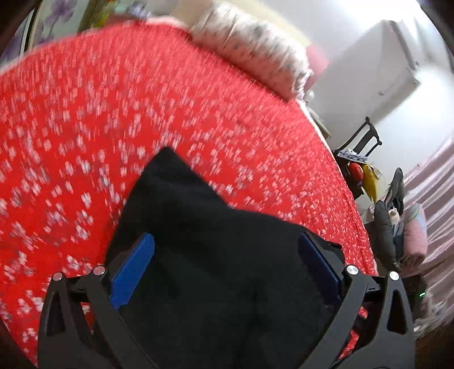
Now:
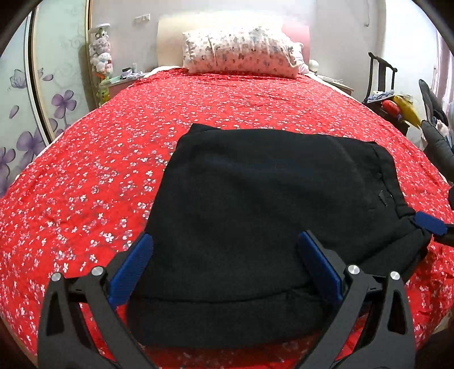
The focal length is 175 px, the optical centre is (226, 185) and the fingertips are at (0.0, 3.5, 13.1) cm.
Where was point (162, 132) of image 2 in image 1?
[122, 120]
